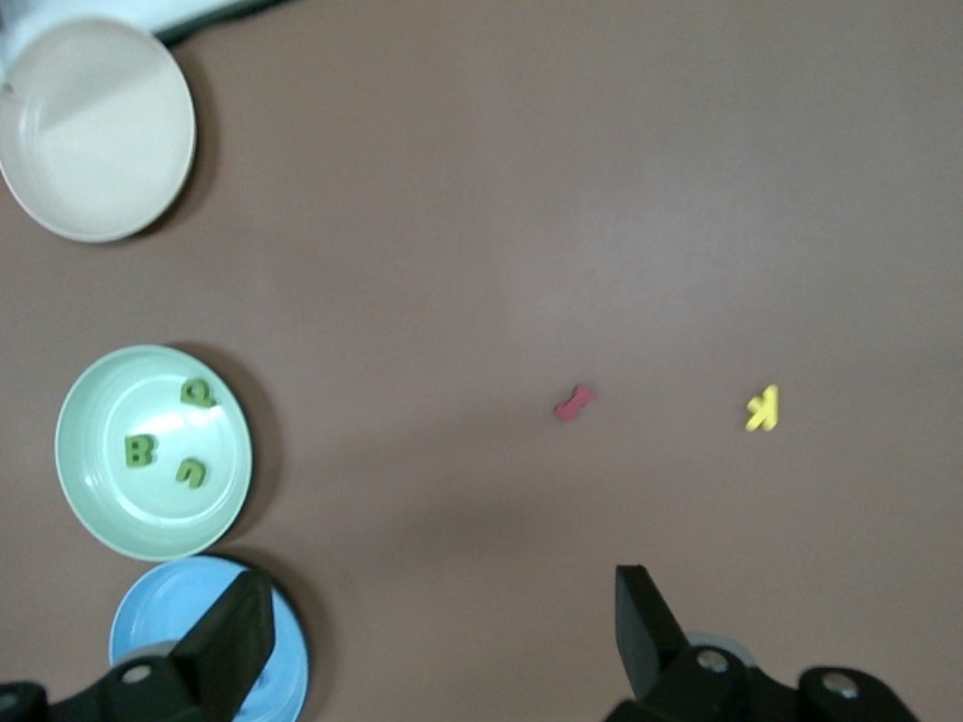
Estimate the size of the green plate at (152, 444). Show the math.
True size ≈ 19.9 cm
Edges: (154, 346), (154, 560)
Apparent size = 560 − 346 = 214 px
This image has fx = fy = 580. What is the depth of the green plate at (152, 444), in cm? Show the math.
Distance = focal length × true size ÷ apparent size = 580 × 19.9 ÷ 214 = 53.9 cm
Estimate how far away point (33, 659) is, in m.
0.593
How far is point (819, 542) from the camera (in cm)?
47.3
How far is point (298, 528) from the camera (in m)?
0.541
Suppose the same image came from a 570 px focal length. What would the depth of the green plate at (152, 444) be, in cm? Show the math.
Distance = focal length × true size ÷ apparent size = 570 × 19.9 ÷ 214 = 53.0 cm
